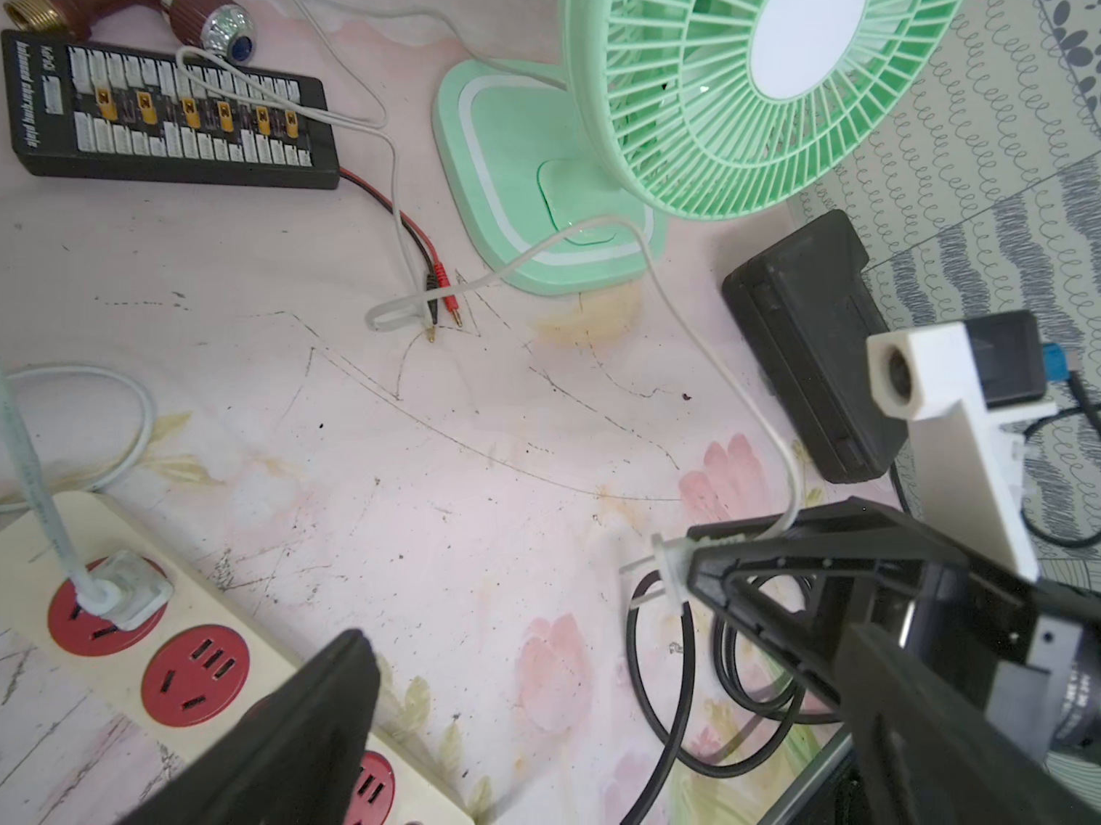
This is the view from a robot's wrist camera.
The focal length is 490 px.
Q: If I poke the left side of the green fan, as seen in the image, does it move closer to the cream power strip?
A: No.
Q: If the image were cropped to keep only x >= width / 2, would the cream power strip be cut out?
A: Yes.
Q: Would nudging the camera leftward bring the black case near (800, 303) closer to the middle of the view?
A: No.
